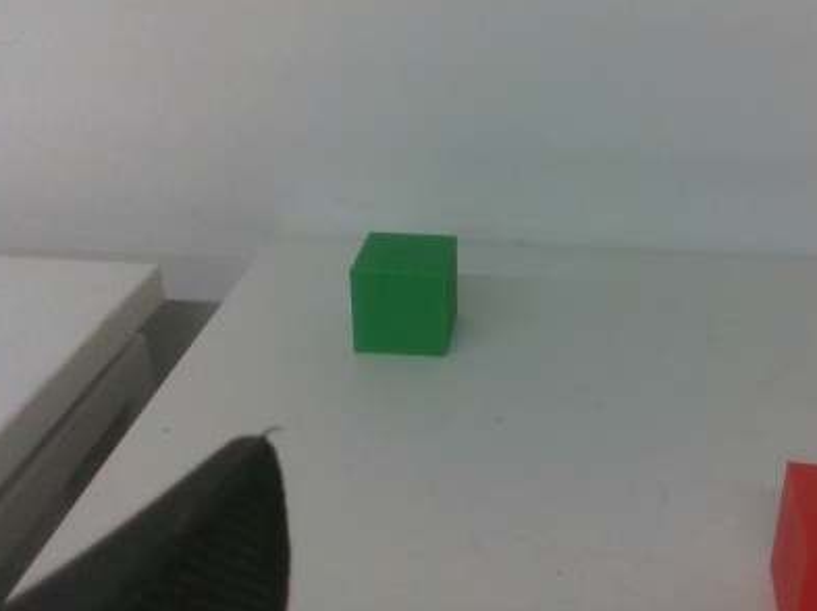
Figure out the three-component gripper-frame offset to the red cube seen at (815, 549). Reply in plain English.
9 centimeters to the right, 14 centimeters down and 17 centimeters forward to get there.
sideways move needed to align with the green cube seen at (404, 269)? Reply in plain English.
About 8 centimeters to the left.
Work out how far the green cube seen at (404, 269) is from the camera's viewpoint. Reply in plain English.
50 centimeters or so.
